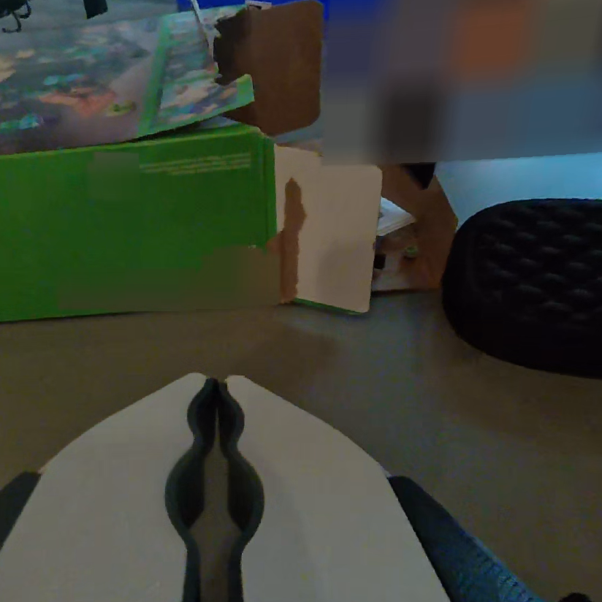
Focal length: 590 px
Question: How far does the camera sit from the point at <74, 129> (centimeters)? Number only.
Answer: 28

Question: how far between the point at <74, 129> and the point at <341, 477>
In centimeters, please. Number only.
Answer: 24

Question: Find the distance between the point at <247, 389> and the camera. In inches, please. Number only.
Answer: 5

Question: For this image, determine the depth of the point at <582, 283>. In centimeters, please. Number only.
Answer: 30

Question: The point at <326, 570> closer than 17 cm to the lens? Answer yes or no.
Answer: Yes.

